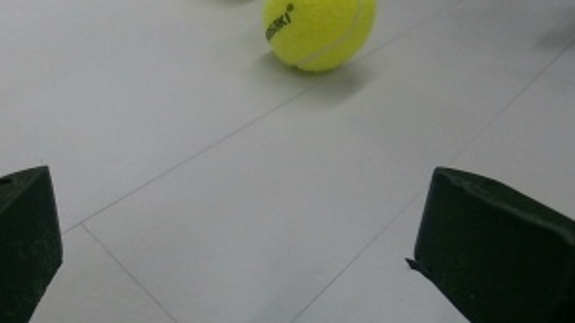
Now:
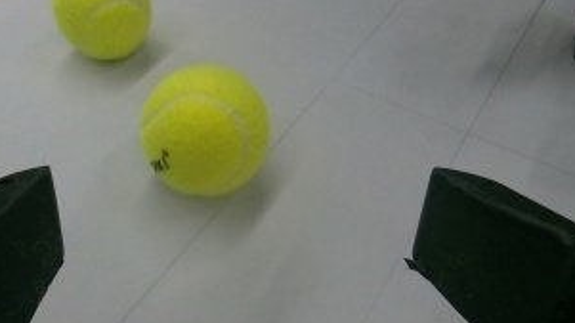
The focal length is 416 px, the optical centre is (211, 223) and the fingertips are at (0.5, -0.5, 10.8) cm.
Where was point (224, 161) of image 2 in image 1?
[339, 19]
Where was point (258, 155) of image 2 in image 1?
[365, 29]
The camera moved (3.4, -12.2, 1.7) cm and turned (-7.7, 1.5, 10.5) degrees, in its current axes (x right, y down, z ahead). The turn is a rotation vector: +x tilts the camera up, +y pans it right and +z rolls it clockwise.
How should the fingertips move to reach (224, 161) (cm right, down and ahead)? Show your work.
Match in image 1: (339, 19)
Lens distortion: small
Corrected for the turn = (339, 19) rotated by (7.7, -1.5, -10.5) degrees = (290, -75)
Shift in y = -75 − 161 = -236 px
Pixels from centre = -75 − 223 = -298 px
Depth = (focal length × move down − pixels from centre × move ahead) ÷ shift = (416 × (-12.2) − (-298) × 1.7) ÷ (-236) = (-5075.2 − (-506.6)) ÷ (-236) = -4568.6 ÷ (-236) = 19.4 cm
Right of the camera = (x − centre x) × depth ÷ focal length = (224 − 211) × 19.4 ÷ 416 = 0.6 cm
Down from the camera = (y − centre y) × depth ÷ focal length = (161 − 223) × 19.4 ÷ 416 = -2.9 cm
Offset = (right, down, depth) − fingertips = (0.6, -2.9, 19.4) − (0.5, -0.5, 10.8) = (0.1, -2.4, 8.6) cm
Between the fingers? no
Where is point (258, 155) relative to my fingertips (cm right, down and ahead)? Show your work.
Match in image 1: (365, 29)
Lens distortion: small
Corrected for the turn = (365, 29) rotated by (7.7, -1.5, -10.5) degrees = (319, -68)
Shift in y = -68 − 155 = -223 px
Pixels from centre = -68 − 223 = -291 px
Depth = (focal length × move down − pixels from centre × move ahead) ÷ shift = (416 × (-12.2) − (-291) × 1.7) ÷ (-223) = (-5075.2 − (-494.7)) ÷ (-223) = -4580.5 ÷ (-223) = 20.5 cm
Right of the camera = (x − centre x) × depth ÷ focal length = (258 − 211) × 20.5 ÷ 416 = 2.3 cm
Down from the camera = (y − centre y) × depth ÷ focal length = (155 − 223) × 20.5 ÷ 416 = -3.4 cm
Offset = (right, down, depth) − fingertips = (2.3, -3.4, 20.5) − (0.5, -0.5, 10.8) = (1.8, -2.9, 9.7) cm
Between the fingers? no
